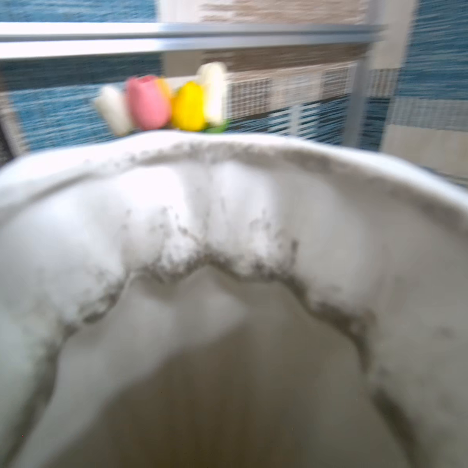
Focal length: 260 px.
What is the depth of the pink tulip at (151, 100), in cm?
23.3
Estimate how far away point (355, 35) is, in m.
0.563
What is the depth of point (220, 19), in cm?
43.4
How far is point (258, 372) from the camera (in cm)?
7.4
